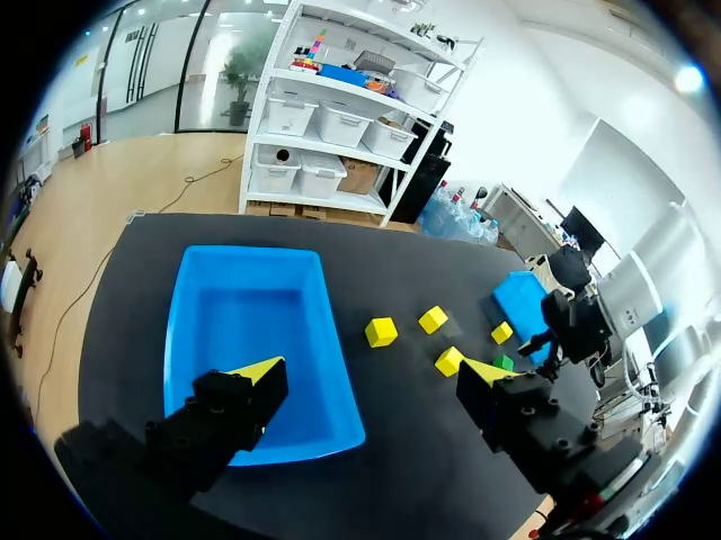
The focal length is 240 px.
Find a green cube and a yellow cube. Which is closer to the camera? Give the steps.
Green cube: at (504, 362), depth ≈ 35.4 cm
Yellow cube: at (381, 332), depth ≈ 30.6 cm
Compare the depths: 30.6 < 35.4
Closer: yellow cube
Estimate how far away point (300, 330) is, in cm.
28.8
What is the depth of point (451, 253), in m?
0.587
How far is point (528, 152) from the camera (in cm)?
229.5
